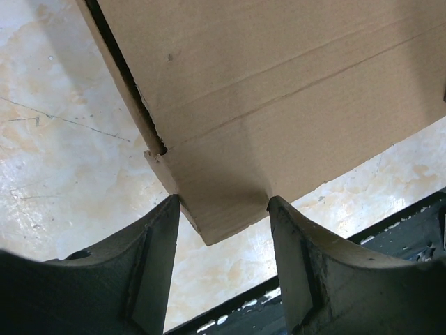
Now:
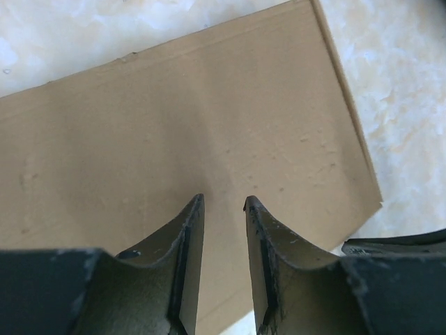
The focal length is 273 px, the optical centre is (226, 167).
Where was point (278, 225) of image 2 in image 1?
on the gripper
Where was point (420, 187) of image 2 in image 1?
out of view
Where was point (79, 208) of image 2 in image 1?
out of view
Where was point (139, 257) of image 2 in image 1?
on the gripper
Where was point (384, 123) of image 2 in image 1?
out of view
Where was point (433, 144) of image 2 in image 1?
out of view
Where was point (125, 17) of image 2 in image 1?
out of view
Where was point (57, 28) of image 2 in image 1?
out of view
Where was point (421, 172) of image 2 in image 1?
out of view
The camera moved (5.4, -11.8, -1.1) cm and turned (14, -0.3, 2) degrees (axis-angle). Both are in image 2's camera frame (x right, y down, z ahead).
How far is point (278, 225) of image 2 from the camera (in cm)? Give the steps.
Match in image 1: it moves with the camera, so can't triangulate
Depth ≈ 10.1 cm
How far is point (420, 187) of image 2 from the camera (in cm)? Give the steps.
Match in image 1: out of view, so can't triangulate
Depth ≈ 34.3 cm
